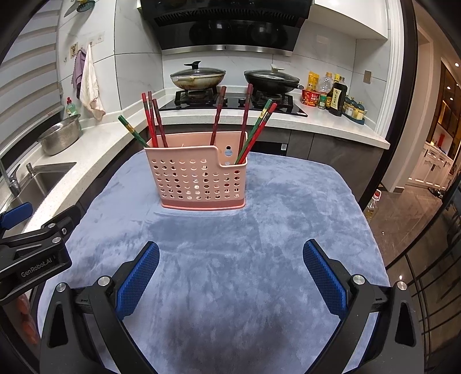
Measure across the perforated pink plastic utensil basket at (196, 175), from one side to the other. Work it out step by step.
True span ~ 15.9 cm
Opposite edges: (194, 132), (198, 210)
Apparent span = sqrt((198 - 194)**2 + (210 - 132)**2) = 78 px
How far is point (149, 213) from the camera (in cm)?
35.8
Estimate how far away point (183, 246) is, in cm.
30.0
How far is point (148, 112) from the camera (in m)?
0.298
